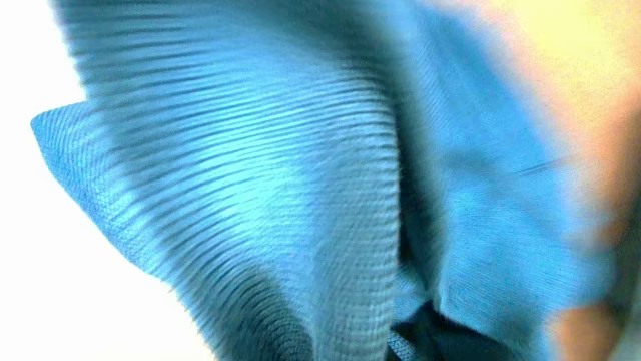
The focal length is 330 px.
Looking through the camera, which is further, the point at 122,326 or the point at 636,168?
the point at 636,168

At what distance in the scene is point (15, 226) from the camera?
162 mm

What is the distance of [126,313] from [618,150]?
38.7cm

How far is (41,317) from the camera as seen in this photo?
0.533 feet

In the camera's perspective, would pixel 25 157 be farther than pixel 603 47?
No

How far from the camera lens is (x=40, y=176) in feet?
0.545

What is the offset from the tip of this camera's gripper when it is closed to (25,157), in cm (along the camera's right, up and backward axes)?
(-14.9, 4.6, -7.0)

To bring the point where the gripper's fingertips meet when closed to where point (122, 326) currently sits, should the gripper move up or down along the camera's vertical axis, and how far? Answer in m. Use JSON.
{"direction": "down", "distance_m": 0.043}

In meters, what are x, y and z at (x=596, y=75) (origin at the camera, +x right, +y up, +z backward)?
(0.240, 0.089, -0.276)

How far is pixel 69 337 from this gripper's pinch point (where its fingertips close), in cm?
15.2

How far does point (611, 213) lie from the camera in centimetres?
27.0

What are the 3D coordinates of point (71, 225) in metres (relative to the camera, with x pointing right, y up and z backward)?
(-0.129, -0.024, -0.168)

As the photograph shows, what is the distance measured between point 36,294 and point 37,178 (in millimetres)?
58

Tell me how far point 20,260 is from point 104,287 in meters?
0.041

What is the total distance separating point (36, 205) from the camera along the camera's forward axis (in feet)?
0.541

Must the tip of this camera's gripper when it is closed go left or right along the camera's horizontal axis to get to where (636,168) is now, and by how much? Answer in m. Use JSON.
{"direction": "right", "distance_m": 0.276}

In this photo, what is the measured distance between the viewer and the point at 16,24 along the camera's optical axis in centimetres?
16.9

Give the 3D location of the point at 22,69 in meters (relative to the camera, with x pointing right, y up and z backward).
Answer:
(-0.153, 0.057, -0.167)

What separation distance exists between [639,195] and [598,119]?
76mm

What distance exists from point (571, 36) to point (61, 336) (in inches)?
16.30

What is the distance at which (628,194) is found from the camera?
27.3 cm

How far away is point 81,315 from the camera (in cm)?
16.7

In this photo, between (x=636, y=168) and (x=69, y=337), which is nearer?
(x=69, y=337)

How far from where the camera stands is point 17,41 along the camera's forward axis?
0.168 metres

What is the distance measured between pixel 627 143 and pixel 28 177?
432 millimetres
